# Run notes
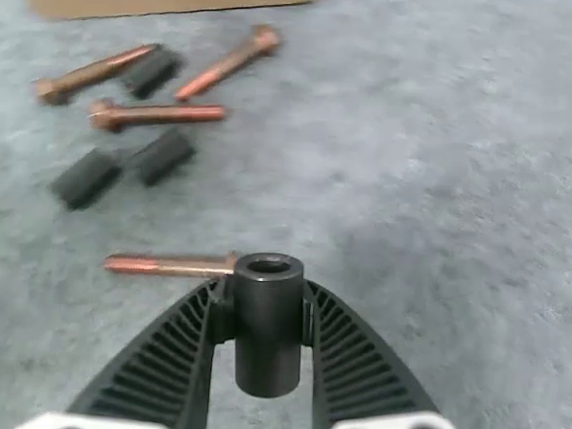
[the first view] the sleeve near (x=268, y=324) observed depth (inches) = 4.7
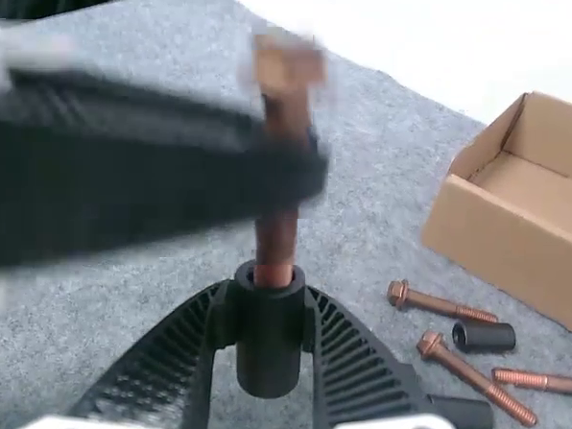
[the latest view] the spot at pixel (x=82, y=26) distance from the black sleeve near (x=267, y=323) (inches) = 23.2
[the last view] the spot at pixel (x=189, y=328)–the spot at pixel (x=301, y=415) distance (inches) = 6.5
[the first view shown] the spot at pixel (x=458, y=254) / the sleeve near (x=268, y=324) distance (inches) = 6.0
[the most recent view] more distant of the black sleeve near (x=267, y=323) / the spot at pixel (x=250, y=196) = black sleeve near (x=267, y=323)
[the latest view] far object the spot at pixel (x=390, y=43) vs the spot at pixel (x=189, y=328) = spot at pixel (x=390, y=43)
